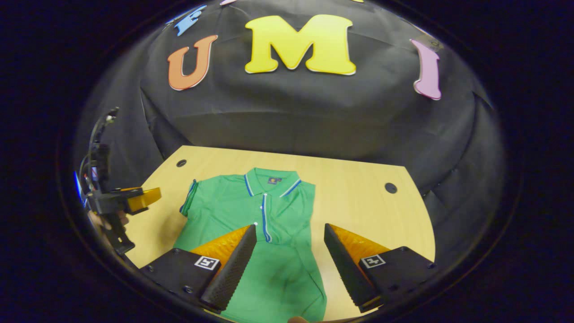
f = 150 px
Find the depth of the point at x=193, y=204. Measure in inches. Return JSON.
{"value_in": 14.1}
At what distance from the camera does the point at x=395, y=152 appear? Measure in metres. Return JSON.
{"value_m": 0.465}
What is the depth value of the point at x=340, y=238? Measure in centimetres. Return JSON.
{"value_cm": 10.7}
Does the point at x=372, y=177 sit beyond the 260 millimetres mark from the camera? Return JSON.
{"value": true}
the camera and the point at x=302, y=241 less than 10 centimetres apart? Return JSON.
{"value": false}
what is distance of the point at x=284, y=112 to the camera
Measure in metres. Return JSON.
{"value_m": 0.455}
